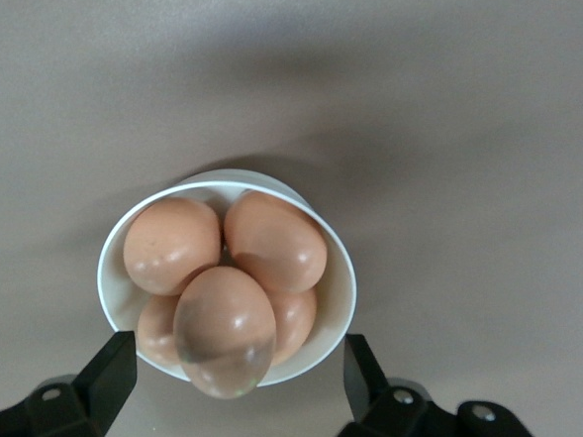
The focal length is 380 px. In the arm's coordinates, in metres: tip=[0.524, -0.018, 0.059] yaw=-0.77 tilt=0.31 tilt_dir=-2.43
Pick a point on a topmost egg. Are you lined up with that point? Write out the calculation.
Topmost egg: at (226, 331)
Going straight down, the gripper lands at: (243, 344)
Error right in the image ≈ -0.005 m
Error up in the image ≈ 0.014 m
Image right, in the arm's axes = (cos(yaw), sin(yaw)) = (cos(-0.77), sin(-0.77)) = (0.718, -0.696)
Image up, in the arm's axes = (-sin(yaw), cos(yaw)) = (0.696, 0.718)
Move = error right · image right + error up · image up = -0.005 · (0.718, -0.696) + 0.014 · (0.696, 0.718) = (0.006, 0.014) m
Target = tip + move = (0.524, -0.018) + (0.006, 0.014) = (0.530, -0.004) m
Distance to move = √(0.006² + 0.014²) = 0.015 m
Lined up (within 0.02 m)? 0.015 < 0.02, so yes
